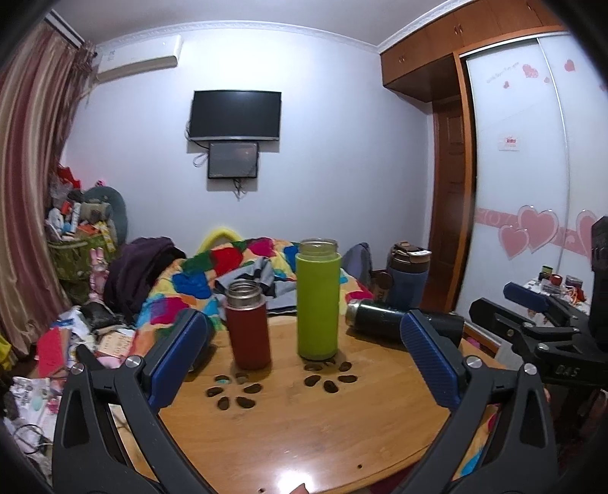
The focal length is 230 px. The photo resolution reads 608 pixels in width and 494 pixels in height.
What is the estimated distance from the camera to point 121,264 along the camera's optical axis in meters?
0.707

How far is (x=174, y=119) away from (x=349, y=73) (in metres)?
1.679

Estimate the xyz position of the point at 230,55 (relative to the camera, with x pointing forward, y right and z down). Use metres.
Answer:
(1.464, -0.652, -1.678)

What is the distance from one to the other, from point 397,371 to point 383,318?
97mm

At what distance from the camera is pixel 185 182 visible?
1.665m

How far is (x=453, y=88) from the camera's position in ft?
5.159

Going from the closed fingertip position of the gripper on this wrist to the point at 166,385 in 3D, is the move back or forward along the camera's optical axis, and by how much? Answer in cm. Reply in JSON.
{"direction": "back", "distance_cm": 6.7}

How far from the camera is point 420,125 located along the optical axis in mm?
2182

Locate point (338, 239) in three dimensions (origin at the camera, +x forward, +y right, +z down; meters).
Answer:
(2.183, 0.323, -0.059)

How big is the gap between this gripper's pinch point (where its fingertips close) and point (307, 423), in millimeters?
187

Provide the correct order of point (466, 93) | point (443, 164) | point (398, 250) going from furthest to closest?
point (443, 164)
point (466, 93)
point (398, 250)

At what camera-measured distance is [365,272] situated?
1991mm

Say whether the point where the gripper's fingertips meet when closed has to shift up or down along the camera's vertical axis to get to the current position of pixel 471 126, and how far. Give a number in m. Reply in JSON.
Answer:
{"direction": "up", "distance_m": 0.838}

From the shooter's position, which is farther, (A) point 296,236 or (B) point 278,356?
(A) point 296,236

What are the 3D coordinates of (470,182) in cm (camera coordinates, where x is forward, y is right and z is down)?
(121.5, 109.6, -42.0)

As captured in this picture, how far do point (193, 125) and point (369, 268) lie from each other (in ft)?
6.308

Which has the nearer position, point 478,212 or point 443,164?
point 478,212

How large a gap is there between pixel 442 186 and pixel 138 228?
3009 millimetres

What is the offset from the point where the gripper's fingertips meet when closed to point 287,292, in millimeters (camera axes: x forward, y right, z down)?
(657, -57, 121)

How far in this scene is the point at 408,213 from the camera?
2.367 m

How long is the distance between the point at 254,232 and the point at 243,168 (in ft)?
1.792

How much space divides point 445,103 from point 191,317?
2919mm

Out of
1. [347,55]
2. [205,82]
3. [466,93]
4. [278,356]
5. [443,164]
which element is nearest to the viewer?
[278,356]

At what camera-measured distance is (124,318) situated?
25.70 inches

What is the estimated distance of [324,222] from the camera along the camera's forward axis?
2.100 meters

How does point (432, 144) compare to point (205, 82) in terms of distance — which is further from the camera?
point (432, 144)

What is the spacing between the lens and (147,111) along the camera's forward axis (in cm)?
138.9
